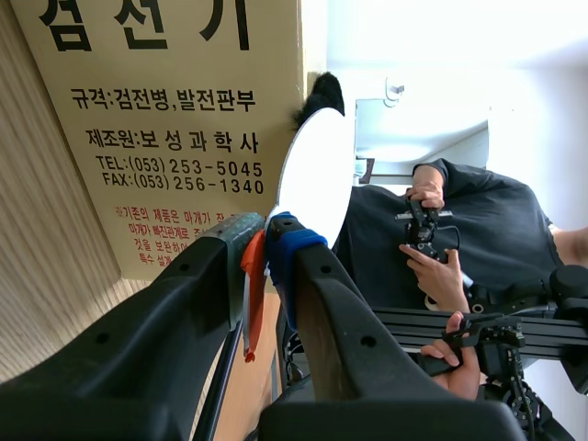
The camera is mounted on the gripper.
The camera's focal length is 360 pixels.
### Pick the farther one: point (336,331) or point (569,42). Reply in plain English.
It would be point (569,42).

### How far off is point (541,125) from whoever took this picture? Report lengths in cm. Reply in plain English.
Its depth is about 240.5 centimetres.

### What's the camera's distance to point (234,226)? Report lengths in cm. Reply in plain English.
The camera is 11.1 centimetres from point (234,226).

### Looking at this photo, would you say point (64,248) is nearer to the camera than point (390,152)?
Yes.

### Say the depth of point (30,110). Report lengths in cm. Reply in plain English.
Close to 14.0 centimetres.

